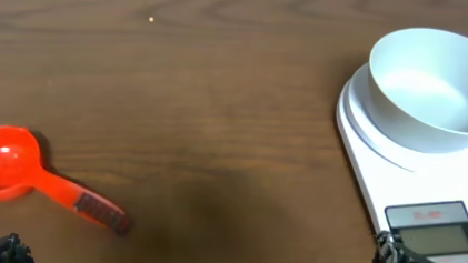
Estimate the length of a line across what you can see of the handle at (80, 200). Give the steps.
Physical size ≈ 8.8 cm
Edge pixels: (34, 177), (130, 225)
Size in pixels = sqrt((130 - 34)^2 + (225 - 177)^2) = 107 px
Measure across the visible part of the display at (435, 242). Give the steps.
Physical size ≈ 2.0 cm
Edge pixels: (434, 226), (436, 254)
Size in pixels = sqrt((436 - 434)^2 + (254 - 226)^2) = 28 px
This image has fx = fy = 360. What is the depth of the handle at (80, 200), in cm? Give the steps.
Depth = focal length * physical size / size in pixels = 360 * 8.8 / 107 = 29.6 cm
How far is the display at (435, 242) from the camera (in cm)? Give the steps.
Depth = focal length * physical size / size in pixels = 360 * 2.0 / 28 = 25.7 cm
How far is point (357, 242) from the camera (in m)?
0.289
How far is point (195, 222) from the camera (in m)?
0.300
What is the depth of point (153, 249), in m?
0.287
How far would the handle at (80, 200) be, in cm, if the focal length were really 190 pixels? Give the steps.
Depth = focal length * physical size / size in pixels = 190 * 8.8 / 107 = 15.6 cm
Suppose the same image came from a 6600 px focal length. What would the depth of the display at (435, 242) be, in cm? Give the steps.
Depth = focal length * physical size / size in pixels = 6600 * 2.0 / 28 = 471.4 cm
